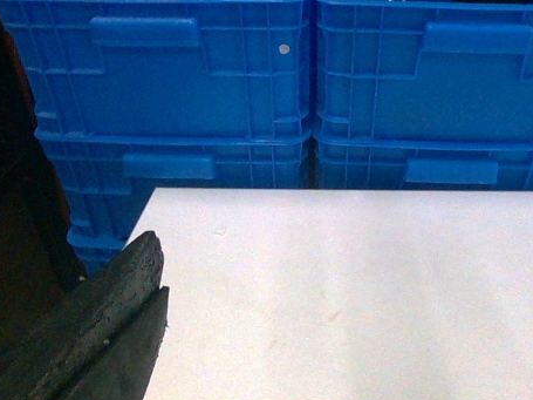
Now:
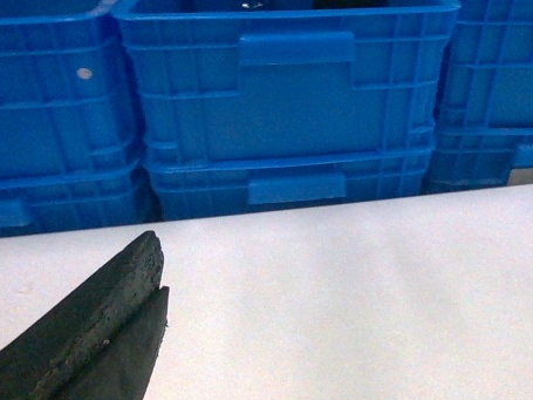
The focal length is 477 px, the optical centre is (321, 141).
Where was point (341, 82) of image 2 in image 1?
[511, 74]
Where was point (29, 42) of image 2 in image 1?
[246, 18]
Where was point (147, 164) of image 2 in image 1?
[318, 136]
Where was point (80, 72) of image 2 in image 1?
[281, 47]
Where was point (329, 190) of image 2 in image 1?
[482, 176]
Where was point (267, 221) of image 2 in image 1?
[422, 199]
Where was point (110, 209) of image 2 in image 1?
[280, 174]
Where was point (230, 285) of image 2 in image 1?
[396, 251]
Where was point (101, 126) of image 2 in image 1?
[287, 97]
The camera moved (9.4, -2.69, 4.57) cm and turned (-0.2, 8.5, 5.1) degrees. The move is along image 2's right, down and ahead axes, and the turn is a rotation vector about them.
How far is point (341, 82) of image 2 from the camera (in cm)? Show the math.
Same point in image 1: (511, 74)
Lens distortion: small
With the camera's turn undone = (511, 74) rotated by (0.2, -8.5, -5.1) degrees = (427, 63)
Parallax in x = 427 − 341 = 86 px
Pixels from centre = 427 − 321 = 106 px
Depth = (focal length × move right − pixels from centre × move ahead) / parallax = (477 × 9.4 − 106 × 4.57) / 86 = (4483.8 − 484.42) / 86 = 3999.38 / 86 = 46.5 cm
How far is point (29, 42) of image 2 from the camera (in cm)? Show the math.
Same point in image 1: (246, 18)
Lens distortion: small
With the camera's turn undone = (246, 18) rotated by (0.2, -8.5, -5.1) degrees = (160, 22)
Parallax in x = 160 − 29 = 131 px
Pixels from centre = 160 − 321 = -161 px
Depth = (focal length × move right − pixels from centre × move ahead) / parallax = (477 × 9.4 − (-161) × 4.57) / 131 = (4483.8 − (-735.77)) / 131 = 5219.57 / 131 = 39.8 cm
